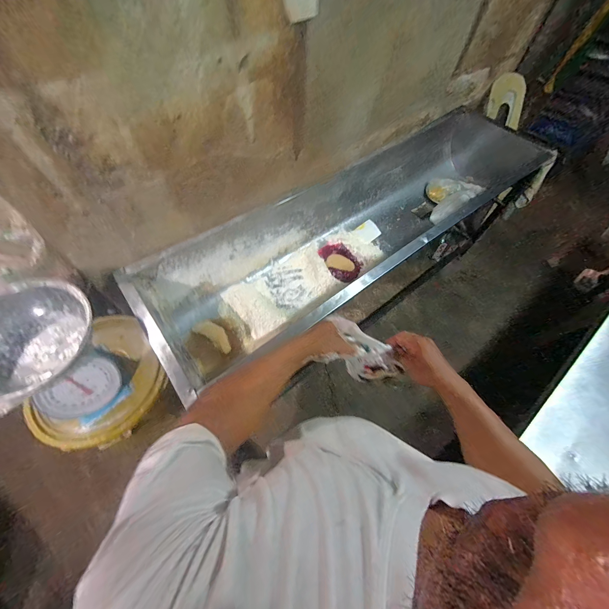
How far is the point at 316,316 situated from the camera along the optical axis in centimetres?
81.8

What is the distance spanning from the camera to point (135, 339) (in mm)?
1037

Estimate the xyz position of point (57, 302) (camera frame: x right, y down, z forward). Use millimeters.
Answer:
(-674, -6, 727)

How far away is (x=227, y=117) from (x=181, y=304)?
65.7cm

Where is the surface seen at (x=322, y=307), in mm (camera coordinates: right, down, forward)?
(57, 8, 832)

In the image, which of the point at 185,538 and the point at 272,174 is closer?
the point at 185,538

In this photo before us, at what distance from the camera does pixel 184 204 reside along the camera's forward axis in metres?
0.882

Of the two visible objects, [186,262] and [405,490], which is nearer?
[405,490]

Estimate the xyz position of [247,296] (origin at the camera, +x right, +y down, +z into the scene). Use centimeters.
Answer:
(-24.1, -3.2, 113.7)

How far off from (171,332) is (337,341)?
76.3 centimetres

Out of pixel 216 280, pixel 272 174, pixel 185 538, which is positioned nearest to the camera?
pixel 185 538

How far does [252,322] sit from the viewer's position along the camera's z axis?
1.059 meters

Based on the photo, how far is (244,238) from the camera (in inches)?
41.39

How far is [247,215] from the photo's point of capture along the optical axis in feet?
3.346

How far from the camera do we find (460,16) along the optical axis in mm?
1023

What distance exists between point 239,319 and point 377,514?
97.2 cm

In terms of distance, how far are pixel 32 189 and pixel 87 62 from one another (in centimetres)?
29.7

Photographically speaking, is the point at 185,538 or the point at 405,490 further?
the point at 405,490

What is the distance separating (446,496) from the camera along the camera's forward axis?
22.8 centimetres

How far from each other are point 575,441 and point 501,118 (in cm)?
202.7

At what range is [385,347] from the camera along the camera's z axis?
496 mm

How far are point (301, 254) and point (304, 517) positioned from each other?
113.7cm

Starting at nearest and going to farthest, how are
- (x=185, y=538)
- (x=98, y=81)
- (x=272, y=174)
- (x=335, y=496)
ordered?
(x=185, y=538) → (x=335, y=496) → (x=98, y=81) → (x=272, y=174)
